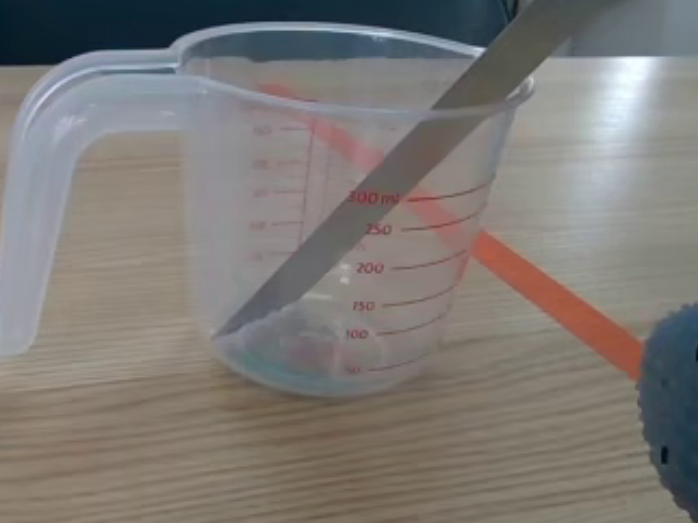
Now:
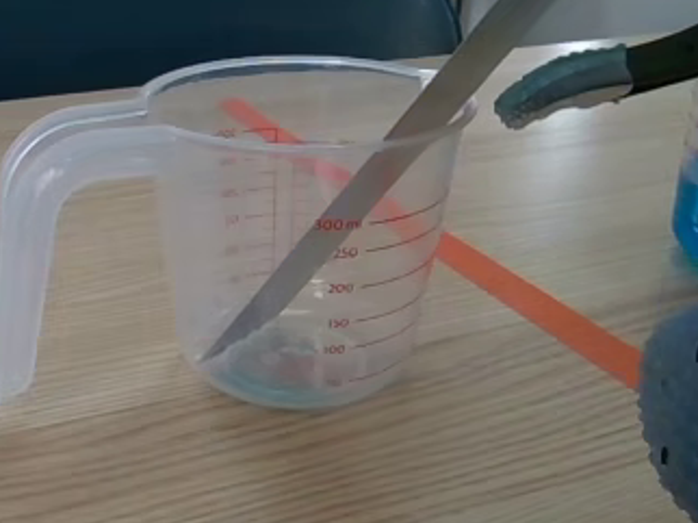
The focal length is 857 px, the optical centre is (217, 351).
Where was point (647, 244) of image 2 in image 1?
[695, 262]
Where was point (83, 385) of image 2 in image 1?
[88, 351]
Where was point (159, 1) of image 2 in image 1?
out of view
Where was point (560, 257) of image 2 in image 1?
[602, 267]
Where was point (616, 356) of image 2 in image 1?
hidden
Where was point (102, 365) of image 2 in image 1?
[111, 333]
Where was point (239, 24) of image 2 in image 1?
[289, 9]
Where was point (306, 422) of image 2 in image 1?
[319, 410]
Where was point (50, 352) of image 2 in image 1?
[58, 315]
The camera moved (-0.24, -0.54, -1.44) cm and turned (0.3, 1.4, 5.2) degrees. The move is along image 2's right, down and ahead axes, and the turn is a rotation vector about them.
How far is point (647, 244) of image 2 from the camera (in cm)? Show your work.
Match in image 1: (695, 262)
Lens distortion: small
With the camera's turn undone = (695, 262) rotated by (-0.3, -1.4, -5.2) degrees = (658, 226)
Shift in y = 226 − 244 = -18 px
Pixels from centre = 226 − 351 = -125 px
Depth = (focal length × move down − pixels from centre × move ahead) ÷ shift = (857 × (-0.54) − (-125) × (-1.44)) ÷ (-18) = (-462.78 − 180) ÷ (-18) = -642.78 ÷ (-18) = 35.7 cm
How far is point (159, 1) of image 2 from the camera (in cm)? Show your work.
Match in image 1: out of view, so can't triangulate
Estimated depth ≈ 68.6 cm
